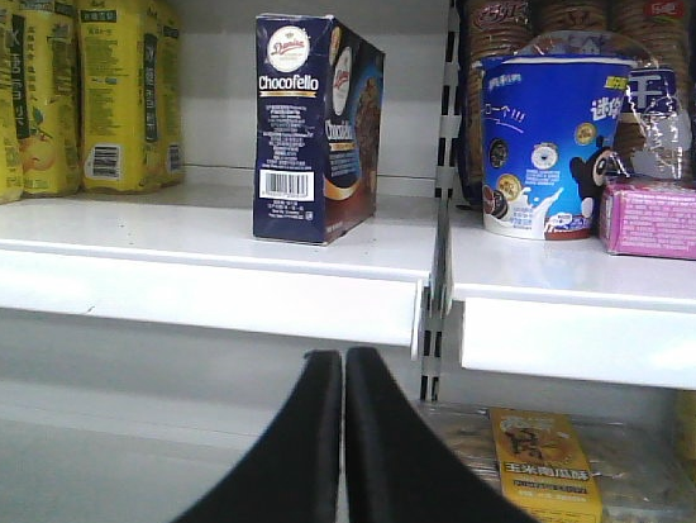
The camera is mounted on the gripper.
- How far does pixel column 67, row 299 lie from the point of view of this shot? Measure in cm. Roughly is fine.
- Approximately 31 cm
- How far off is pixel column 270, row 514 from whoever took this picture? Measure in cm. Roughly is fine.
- Approximately 7 cm
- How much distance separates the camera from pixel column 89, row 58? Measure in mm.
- Approximately 512 mm
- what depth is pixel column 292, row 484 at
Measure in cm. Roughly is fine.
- Approximately 7 cm
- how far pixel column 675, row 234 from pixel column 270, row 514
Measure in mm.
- Approximately 320 mm
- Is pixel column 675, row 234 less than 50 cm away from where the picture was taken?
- Yes
